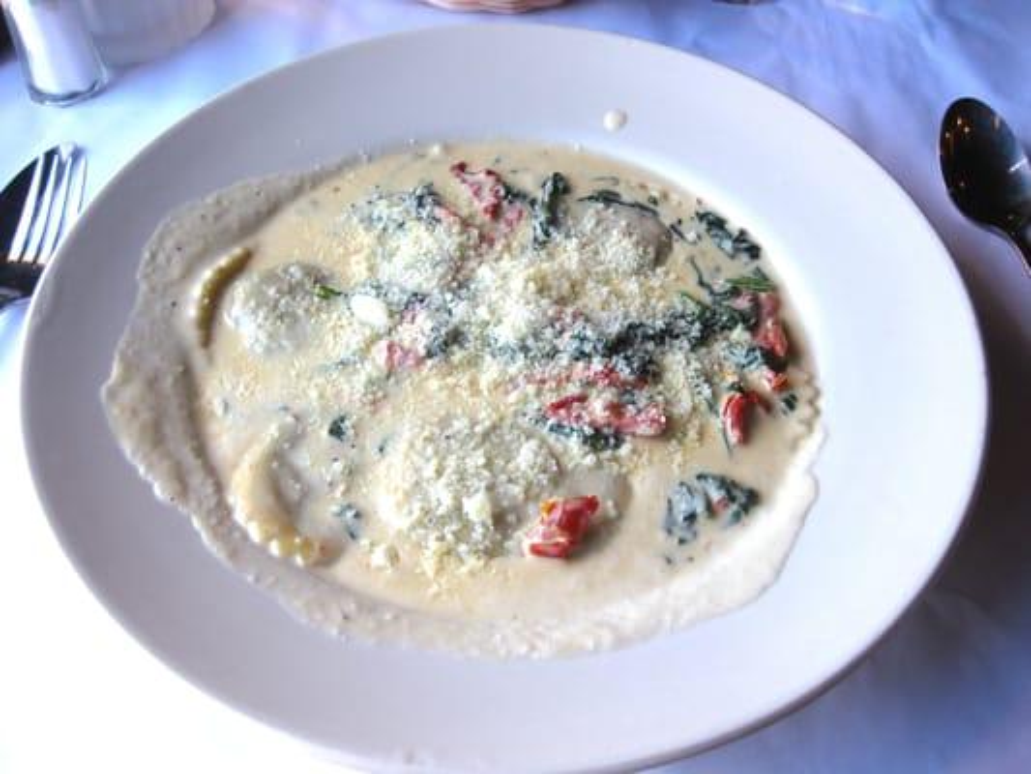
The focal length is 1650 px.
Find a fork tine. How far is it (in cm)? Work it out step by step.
Position in the image: (58, 204)
Opposite edges: (45, 262), (72, 146)
Apparent size = √((72 − 45)² + (262 − 146)²) = 119 px
Actual size ≈ 4.4 cm
Distance = focal length × actual size / apparent size = 1650 × 4.4 / 119 = 61.0 cm
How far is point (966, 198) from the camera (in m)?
0.62
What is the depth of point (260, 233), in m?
0.60
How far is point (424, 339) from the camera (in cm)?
57.0
